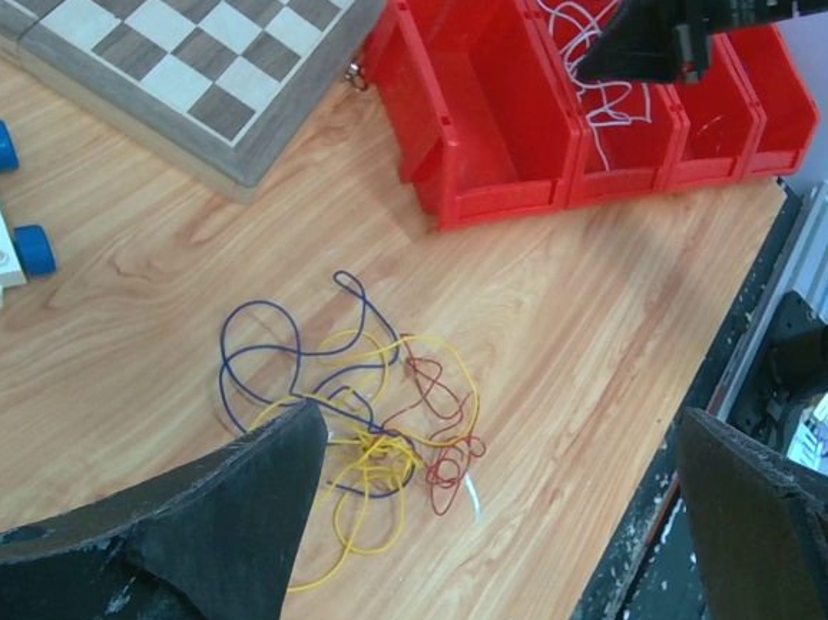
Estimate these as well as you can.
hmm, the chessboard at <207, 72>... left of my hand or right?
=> The chessboard at <207, 72>? left.
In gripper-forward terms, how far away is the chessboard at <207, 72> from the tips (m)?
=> That'd be 0.305 m.
